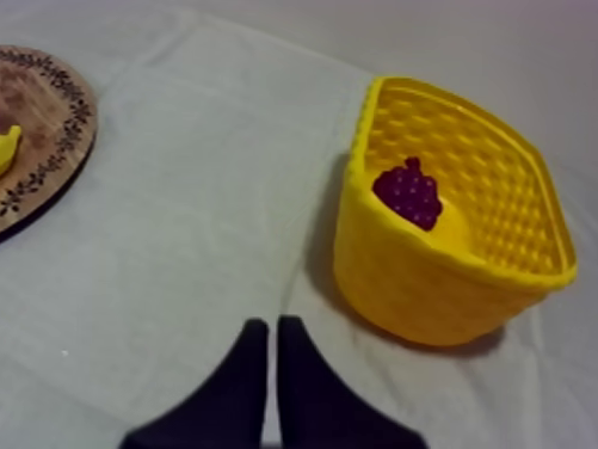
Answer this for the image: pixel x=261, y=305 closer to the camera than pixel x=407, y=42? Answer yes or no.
yes

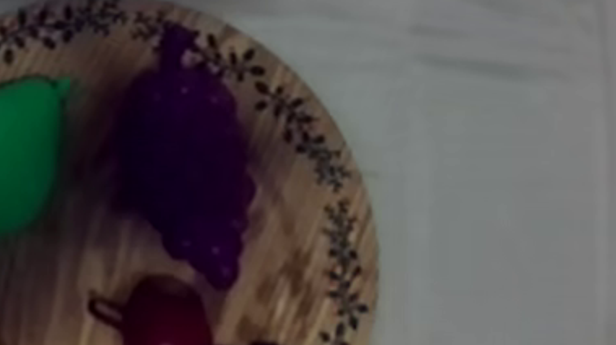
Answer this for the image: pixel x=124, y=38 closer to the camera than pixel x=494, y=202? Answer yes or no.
yes

